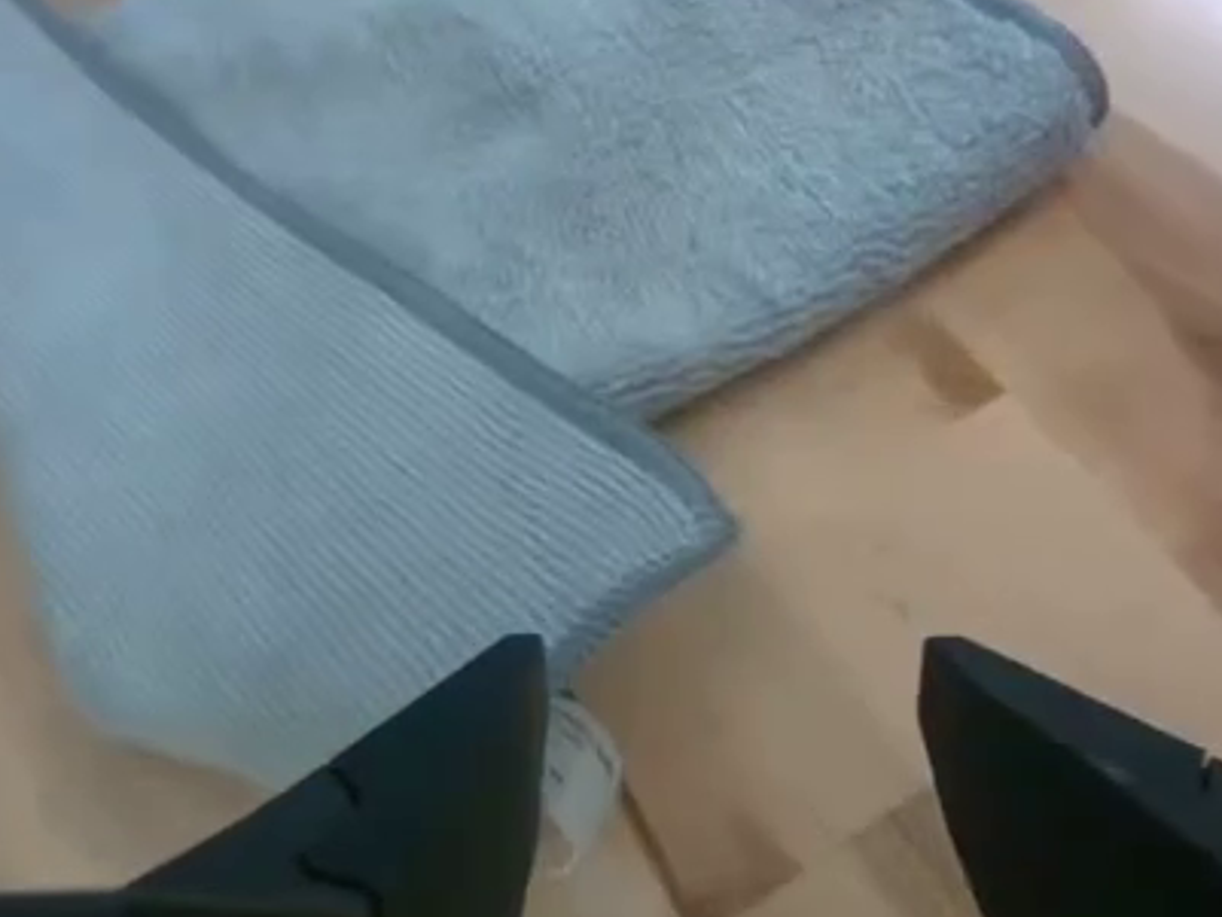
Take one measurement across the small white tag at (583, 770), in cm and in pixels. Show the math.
Physical size ≈ 2.2 cm
Edges: (583, 705), (583, 857)
Size in the image = 857 − 705 = 152 px
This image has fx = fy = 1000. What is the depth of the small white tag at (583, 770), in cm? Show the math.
Depth = focal length × physical size ÷ size in the image = 1000 × 2.2 ÷ 152 = 14.5 cm
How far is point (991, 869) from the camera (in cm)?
9.1
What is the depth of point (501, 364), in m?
0.165
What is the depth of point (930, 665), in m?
0.105
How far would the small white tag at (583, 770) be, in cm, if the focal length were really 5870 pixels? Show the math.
Depth = focal length × physical size ÷ size in the image = 5870 × 2.2 ÷ 152 = 85.0 cm
